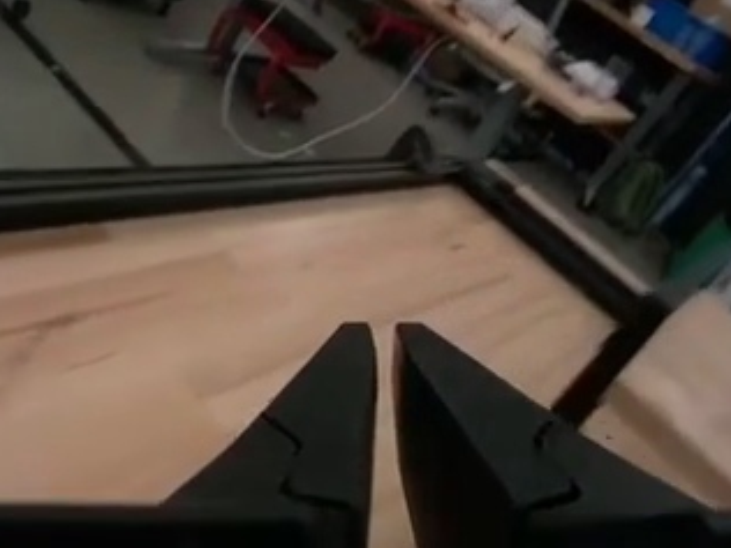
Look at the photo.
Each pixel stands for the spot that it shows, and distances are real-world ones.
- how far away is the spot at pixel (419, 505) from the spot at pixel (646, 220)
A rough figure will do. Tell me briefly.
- Looks like 4.7 metres.
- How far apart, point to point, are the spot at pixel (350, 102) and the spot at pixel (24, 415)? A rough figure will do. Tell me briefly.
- Roughly 3.6 metres.
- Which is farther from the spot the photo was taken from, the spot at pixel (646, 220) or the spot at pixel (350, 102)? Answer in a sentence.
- The spot at pixel (646, 220) is farther.
